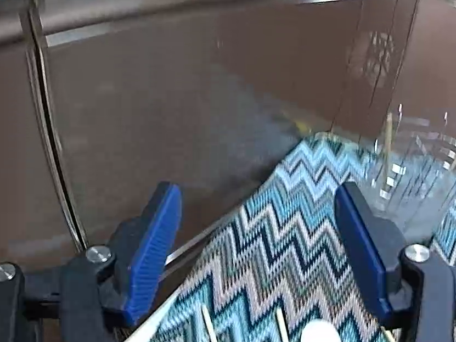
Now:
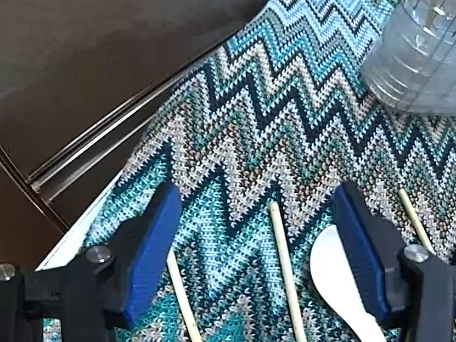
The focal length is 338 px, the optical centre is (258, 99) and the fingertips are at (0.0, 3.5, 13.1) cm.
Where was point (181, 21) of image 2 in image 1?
[211, 188]
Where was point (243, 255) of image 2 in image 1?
[259, 339]
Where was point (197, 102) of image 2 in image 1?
[228, 248]
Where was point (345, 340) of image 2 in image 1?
out of view
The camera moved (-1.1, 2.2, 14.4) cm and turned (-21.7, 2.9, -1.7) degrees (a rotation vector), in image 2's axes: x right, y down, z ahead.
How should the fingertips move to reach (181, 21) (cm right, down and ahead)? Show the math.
Same point in image 1: (211, 188)
Lens distortion: too large to triangulate
Depth by eye ≈ 29.4 cm
Right of the camera ≈ -6.9 cm
Down from the camera ≈ -7.0 cm
Offset = (right, down, depth) - fingertips = (-6.9, -7.0, 29.4) - (0.0, 3.5, 13.1) = (-6.9, -10.5, 16.3) cm
Between the fingers? no
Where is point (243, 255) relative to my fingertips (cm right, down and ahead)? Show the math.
Same point in image 1: (259, 339)
Lens distortion: too large to triangulate
Depth by eye ≈ 19.1 cm
Right of the camera ≈ -0.9 cm
Down from the camera ≈ 9.5 cm
Offset = (right, down, depth) - fingertips = (-0.9, 9.5, 19.1) - (0.0, 3.5, 13.1) = (-0.9, 6.0, 6.0) cm
Between the fingers? no
